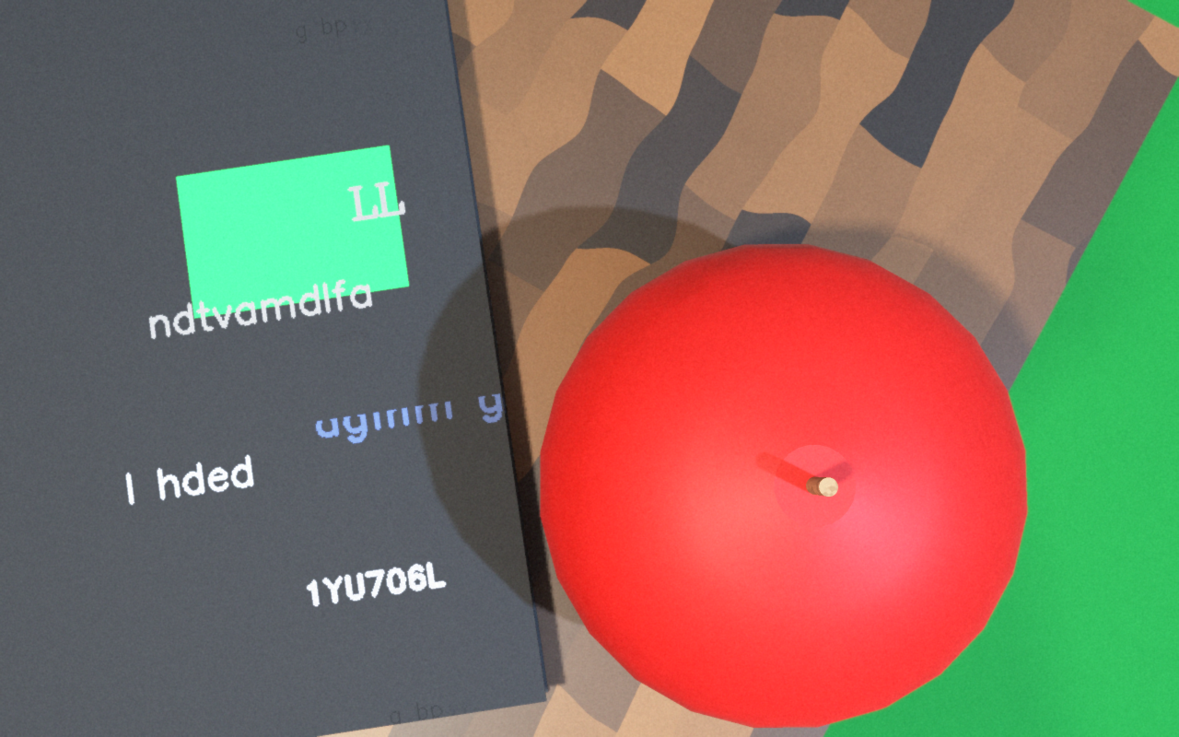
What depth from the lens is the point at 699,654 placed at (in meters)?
0.188

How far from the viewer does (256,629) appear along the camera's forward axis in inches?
9.43

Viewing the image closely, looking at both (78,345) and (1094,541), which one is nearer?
(78,345)

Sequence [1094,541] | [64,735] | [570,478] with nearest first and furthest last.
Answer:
[570,478] < [64,735] < [1094,541]

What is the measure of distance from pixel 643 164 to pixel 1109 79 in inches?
3.73

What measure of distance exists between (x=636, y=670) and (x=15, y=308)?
0.447ft

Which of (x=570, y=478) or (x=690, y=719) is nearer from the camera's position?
(x=570, y=478)

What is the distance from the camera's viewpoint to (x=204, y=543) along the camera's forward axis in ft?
0.790

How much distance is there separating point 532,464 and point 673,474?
7.3 cm

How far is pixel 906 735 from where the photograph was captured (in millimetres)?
1122

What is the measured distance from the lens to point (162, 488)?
24.1cm

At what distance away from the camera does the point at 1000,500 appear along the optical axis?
190mm

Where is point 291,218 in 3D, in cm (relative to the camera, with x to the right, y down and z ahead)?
(-5.7, -2.8, 24.5)

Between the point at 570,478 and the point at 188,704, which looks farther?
the point at 188,704

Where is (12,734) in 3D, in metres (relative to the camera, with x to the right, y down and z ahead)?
(-0.106, 0.067, 0.238)

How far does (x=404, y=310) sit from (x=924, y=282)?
0.102 metres

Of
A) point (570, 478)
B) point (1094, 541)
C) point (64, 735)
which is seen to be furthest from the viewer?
point (1094, 541)

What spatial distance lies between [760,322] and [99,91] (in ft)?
0.460

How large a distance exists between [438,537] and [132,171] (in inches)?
3.57

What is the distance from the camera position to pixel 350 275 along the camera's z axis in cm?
24.4

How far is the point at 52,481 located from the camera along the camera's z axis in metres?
0.242

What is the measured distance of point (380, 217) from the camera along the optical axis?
0.805 ft

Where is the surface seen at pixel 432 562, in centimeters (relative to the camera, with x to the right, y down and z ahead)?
(-2.9, 3.6, 24.1)
